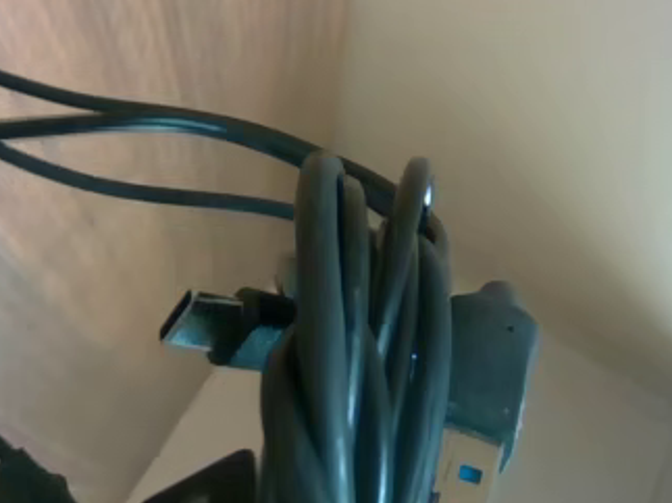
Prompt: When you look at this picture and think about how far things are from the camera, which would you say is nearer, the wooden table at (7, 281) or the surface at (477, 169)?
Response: the wooden table at (7, 281)

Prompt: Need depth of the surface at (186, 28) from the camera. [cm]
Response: ~41.4 cm

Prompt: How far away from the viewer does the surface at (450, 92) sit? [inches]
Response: ~27.5 in

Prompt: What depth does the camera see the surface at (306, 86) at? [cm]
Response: ~67.7 cm

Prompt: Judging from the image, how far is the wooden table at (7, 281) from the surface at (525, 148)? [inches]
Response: ~20.3 in

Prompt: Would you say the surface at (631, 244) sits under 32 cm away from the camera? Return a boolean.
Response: false

